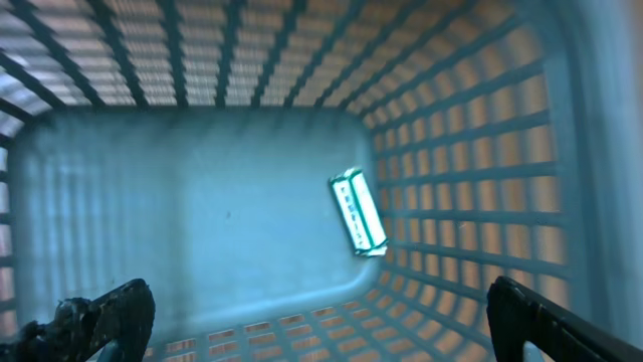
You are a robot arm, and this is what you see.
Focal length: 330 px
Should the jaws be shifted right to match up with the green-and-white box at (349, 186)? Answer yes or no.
Yes.
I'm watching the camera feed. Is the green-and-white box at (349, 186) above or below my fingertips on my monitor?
The green-and-white box at (349, 186) appears above the fingertips in the 2D image.
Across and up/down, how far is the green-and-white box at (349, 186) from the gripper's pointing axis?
You'd move 29 millimeters right and 94 millimeters down.
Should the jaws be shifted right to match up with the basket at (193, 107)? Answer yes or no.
No.
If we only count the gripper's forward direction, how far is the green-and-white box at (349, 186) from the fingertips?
256 millimeters forward.
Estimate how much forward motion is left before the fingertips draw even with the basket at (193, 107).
Close to 250 millimeters.
